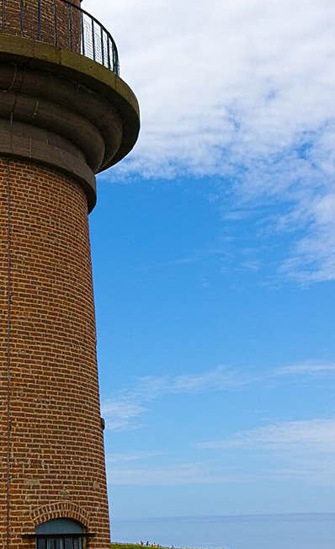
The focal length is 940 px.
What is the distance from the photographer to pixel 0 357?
38.5 ft

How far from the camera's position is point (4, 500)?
37.0 ft

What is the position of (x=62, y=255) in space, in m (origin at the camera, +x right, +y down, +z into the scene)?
(-1.44, -0.26, 12.92)

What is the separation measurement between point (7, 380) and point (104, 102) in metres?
4.27

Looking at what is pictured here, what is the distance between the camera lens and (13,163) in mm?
12513

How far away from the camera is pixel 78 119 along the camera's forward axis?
43.2 feet

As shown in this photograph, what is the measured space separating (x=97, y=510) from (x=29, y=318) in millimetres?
2695

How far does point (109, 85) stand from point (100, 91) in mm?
157

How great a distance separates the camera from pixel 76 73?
12495 mm

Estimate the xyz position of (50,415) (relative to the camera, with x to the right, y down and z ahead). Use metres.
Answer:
(-1.49, 1.78, 12.04)

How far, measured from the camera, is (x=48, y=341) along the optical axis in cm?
1230

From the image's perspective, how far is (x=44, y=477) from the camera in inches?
462

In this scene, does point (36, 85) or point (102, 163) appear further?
point (102, 163)

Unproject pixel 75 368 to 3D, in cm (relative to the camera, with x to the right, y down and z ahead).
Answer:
(-124, 125, 1267)

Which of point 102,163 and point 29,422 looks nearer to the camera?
point 29,422

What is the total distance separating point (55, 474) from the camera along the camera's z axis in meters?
11.9

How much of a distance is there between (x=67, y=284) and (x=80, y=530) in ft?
10.5

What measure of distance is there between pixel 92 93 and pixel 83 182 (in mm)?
1342

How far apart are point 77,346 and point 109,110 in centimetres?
344

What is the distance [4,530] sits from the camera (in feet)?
36.7

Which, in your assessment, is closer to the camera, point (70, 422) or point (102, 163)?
point (70, 422)
